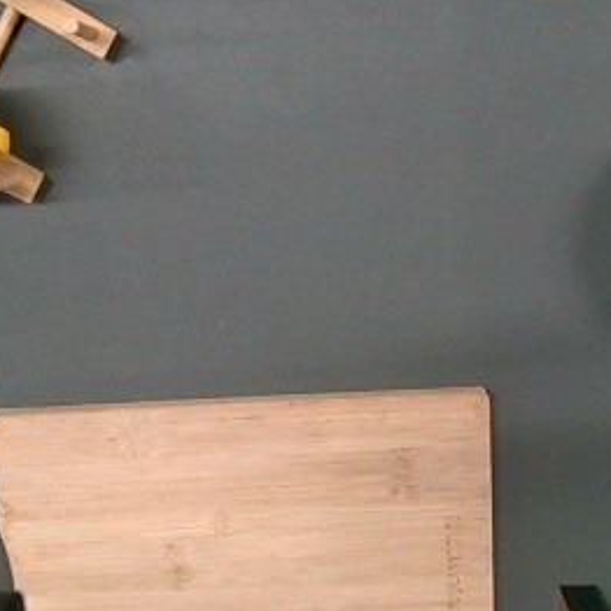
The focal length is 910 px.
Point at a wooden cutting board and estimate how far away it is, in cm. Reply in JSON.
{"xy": [243, 563], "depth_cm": 60.9}
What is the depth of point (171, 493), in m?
0.600
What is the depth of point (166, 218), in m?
0.578
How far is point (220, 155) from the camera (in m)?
0.571
